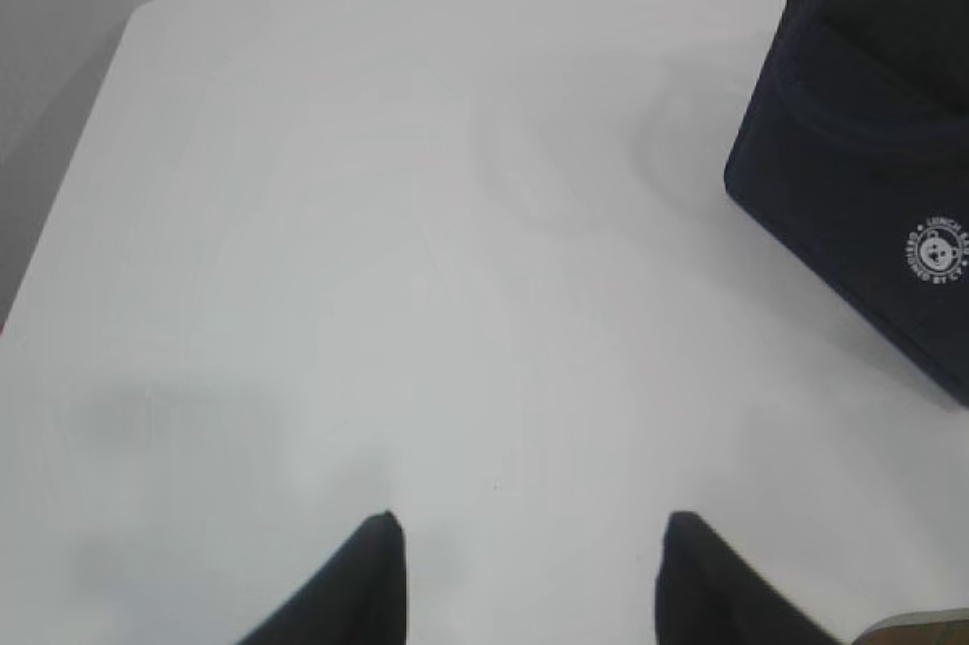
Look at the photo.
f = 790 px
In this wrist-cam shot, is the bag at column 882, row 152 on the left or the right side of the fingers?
right

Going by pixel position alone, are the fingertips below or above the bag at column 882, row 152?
below

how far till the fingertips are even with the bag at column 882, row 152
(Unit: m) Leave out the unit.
0.300

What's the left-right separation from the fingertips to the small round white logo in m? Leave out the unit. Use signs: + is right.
+0.202

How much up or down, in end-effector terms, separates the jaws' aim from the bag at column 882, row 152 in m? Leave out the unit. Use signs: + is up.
+0.031

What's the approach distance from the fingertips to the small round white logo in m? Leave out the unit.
0.284

